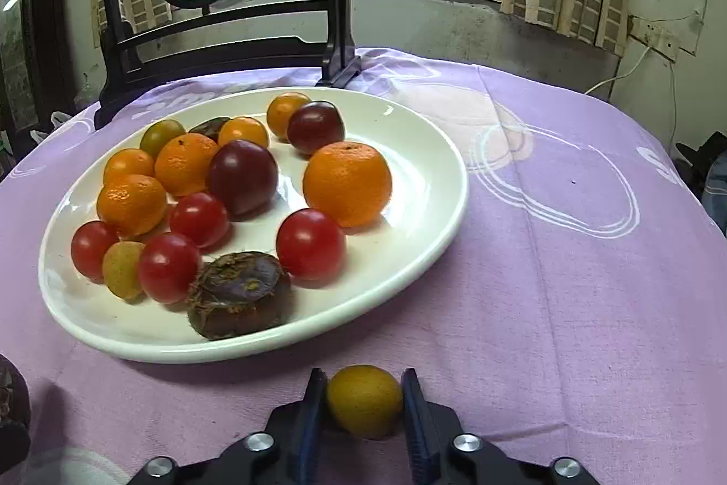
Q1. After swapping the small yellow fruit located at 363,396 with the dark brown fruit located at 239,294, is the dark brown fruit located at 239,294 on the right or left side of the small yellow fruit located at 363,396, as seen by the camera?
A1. right

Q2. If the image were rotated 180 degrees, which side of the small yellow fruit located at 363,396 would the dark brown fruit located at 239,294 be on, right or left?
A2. right

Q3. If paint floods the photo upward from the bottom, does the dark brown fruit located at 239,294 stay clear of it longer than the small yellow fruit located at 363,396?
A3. yes

